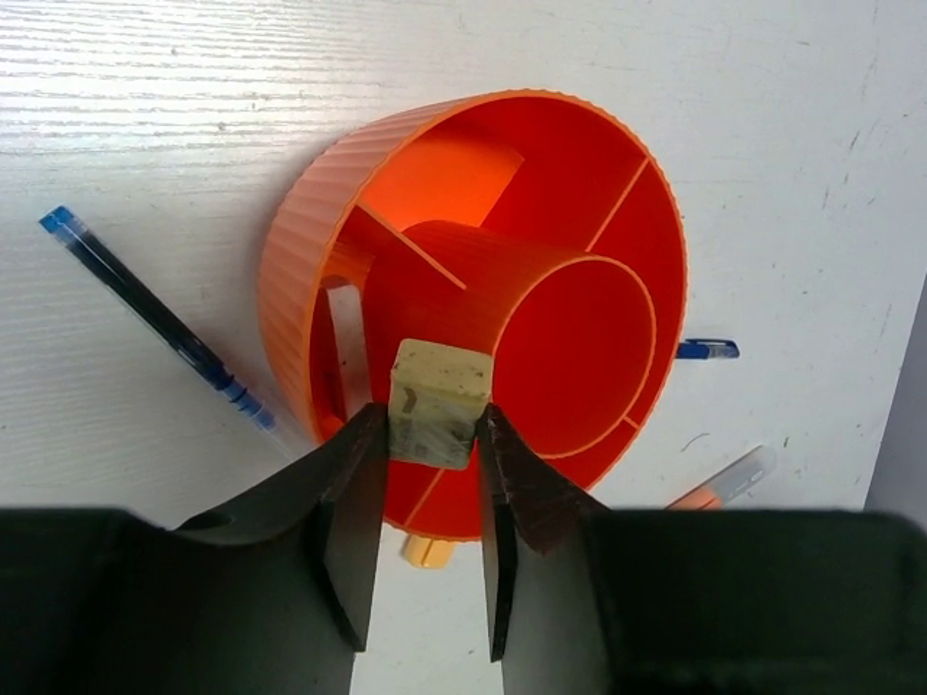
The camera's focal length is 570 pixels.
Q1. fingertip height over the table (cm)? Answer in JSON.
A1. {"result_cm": 11.7}

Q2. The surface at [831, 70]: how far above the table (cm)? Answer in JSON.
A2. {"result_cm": 0.0}

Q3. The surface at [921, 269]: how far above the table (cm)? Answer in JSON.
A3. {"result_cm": 0.0}

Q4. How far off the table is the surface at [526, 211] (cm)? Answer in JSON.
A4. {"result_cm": 4.1}

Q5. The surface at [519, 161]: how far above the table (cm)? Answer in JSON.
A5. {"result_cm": 2.8}

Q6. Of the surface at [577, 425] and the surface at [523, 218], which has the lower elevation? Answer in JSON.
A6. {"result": "surface at [523, 218]"}

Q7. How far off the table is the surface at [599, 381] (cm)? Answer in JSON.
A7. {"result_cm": 10.5}

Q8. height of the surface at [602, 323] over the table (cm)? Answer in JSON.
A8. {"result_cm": 10.2}

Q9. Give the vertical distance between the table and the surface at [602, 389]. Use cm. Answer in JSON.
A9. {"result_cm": 10.7}

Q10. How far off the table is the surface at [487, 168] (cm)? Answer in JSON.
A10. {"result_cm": 1.9}

